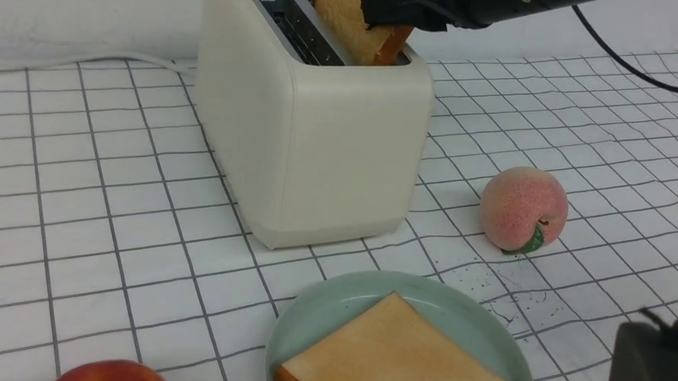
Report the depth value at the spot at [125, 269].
52.3 centimetres
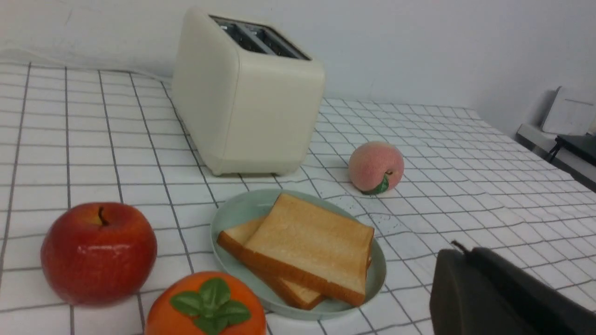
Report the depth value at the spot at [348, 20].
85.5 centimetres
